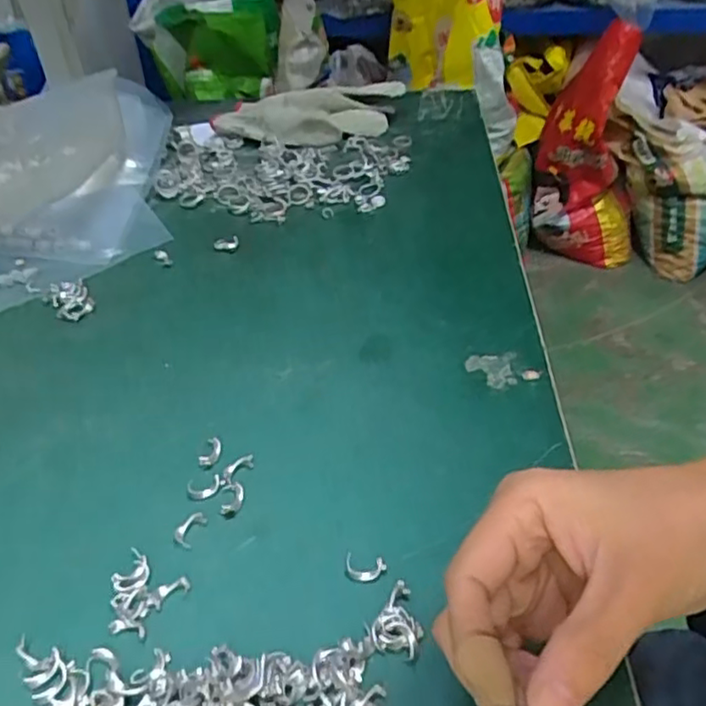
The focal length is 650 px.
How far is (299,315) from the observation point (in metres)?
0.474

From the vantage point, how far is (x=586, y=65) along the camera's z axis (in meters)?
1.578

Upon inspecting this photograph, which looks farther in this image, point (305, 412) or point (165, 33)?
point (165, 33)

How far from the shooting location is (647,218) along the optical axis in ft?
5.635

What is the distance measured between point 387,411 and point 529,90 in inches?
60.74

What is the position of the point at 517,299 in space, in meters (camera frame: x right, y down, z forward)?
(0.120, -0.039, 0.476)

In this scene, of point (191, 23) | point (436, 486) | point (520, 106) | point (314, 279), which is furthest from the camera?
point (520, 106)

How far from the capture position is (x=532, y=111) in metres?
1.722

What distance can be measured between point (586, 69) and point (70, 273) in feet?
4.768

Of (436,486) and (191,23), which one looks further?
(191,23)

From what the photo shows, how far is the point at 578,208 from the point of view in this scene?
5.565 ft

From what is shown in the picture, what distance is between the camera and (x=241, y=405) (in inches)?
16.06

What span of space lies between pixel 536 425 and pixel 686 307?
149.9 centimetres

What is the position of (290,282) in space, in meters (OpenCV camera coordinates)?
(-0.049, -0.055, 0.504)

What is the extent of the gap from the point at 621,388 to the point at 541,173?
2.074 feet

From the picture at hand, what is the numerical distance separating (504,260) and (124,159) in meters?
0.354

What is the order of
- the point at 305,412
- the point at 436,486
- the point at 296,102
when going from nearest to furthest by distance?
1. the point at 436,486
2. the point at 305,412
3. the point at 296,102

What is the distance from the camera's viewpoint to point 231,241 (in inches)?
21.25

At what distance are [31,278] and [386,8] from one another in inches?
56.22

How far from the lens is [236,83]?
159.7 cm

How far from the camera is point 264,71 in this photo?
1607 mm

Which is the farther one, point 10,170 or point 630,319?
point 630,319

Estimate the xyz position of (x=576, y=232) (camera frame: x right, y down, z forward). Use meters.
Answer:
(0.599, -0.322, 1.734)
